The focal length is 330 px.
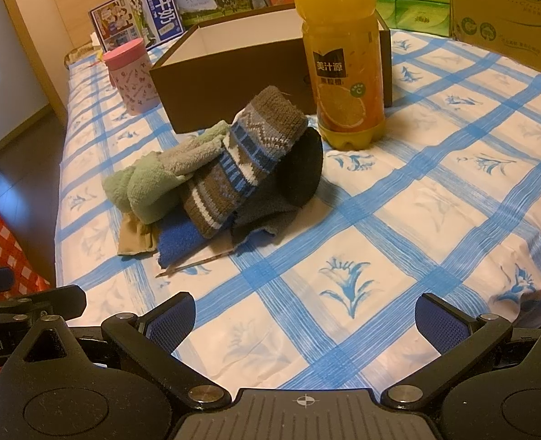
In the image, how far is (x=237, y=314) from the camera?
284mm

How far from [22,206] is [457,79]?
85.45 inches

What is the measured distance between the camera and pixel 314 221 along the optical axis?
33.6 centimetres

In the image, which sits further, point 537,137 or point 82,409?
point 537,137

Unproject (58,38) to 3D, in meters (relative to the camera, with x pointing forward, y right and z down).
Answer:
(1.379, -1.171, -0.951)

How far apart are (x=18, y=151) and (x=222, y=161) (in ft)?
9.411

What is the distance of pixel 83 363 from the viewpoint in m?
0.062

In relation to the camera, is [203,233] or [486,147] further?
[486,147]

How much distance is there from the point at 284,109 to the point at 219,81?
8.19 inches

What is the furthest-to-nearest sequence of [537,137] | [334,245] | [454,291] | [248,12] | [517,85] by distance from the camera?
[248,12] > [517,85] > [537,137] > [334,245] > [454,291]

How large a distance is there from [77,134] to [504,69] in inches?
34.26

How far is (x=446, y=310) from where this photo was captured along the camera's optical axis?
3.96 inches

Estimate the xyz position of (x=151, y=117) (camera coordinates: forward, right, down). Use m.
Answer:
(0.592, -0.226, -0.190)

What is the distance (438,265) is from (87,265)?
1.248 feet

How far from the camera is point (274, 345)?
0.256 meters

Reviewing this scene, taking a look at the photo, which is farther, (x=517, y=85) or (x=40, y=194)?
(x=40, y=194)

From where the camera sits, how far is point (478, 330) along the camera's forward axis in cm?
8.2

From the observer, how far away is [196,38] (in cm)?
59.1

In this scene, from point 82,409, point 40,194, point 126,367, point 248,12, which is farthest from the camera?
point 40,194

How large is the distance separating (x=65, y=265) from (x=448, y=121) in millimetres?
535

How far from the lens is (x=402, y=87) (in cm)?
47.5

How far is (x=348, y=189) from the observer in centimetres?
35.4

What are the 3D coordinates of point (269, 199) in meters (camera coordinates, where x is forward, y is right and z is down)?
(0.321, -0.001, -0.019)
